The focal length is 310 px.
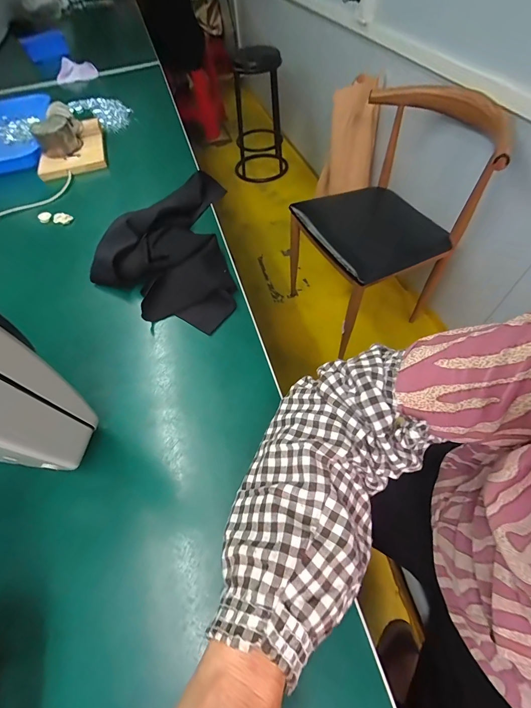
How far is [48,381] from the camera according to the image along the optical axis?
248mm

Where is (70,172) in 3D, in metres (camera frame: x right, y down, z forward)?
(-0.413, -0.383, 0.651)

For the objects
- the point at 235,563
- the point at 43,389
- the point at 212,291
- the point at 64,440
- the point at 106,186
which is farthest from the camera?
the point at 106,186

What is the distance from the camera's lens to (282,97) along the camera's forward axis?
209.7cm

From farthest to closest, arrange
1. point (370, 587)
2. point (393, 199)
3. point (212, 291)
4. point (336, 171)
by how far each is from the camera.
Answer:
point (336, 171)
point (393, 199)
point (370, 587)
point (212, 291)

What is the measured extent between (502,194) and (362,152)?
2.251ft

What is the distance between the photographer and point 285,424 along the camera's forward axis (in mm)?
287

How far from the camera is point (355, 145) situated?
1366 millimetres

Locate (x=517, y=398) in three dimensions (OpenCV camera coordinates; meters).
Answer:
(0.160, 0.028, 0.195)

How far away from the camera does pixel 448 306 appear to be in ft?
4.458

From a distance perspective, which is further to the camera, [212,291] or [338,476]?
[212,291]

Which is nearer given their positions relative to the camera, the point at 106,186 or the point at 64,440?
the point at 64,440

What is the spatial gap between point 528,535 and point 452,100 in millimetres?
1228

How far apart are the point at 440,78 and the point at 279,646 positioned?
1.625 meters

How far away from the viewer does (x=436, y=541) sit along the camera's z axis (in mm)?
416

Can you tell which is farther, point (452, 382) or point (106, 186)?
point (106, 186)

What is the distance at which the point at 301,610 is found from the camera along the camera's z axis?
19.3cm

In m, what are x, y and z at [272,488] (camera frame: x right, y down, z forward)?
(0.005, 0.104, 0.237)

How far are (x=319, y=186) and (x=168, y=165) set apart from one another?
3.634 ft

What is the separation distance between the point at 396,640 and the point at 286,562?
778 millimetres

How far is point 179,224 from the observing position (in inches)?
20.53

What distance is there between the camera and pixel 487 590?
323 millimetres

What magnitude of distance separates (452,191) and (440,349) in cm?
139.0
